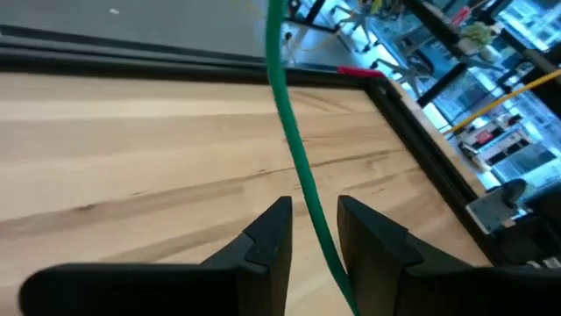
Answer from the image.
So how far away from us is the point at (330, 49) in this picture (mm)? Return JSON.
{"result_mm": 2800}
What's the depth to the point at (108, 61) (mm)? Return JSON.
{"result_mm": 286}
Which is nearest the camera out of the point at (165, 96) and the point at (543, 132)? Return JSON.
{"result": "point at (165, 96)"}
The point at (256, 23) is how far from the camera (mm)? Return JSON.
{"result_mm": 2350}
